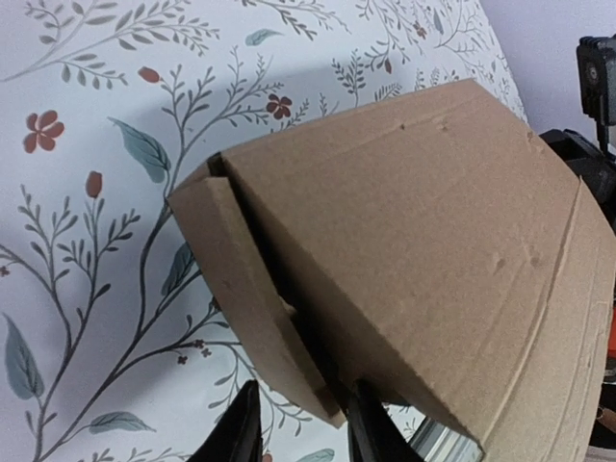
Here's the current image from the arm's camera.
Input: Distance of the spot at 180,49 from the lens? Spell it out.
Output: Twelve centimetres
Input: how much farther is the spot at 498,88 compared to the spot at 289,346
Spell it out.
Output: Twenty-six centimetres
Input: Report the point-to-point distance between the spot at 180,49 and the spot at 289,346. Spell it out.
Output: Thirteen centimetres
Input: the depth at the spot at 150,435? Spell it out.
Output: Ten centimetres
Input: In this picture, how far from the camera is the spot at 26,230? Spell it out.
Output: Nine centimetres
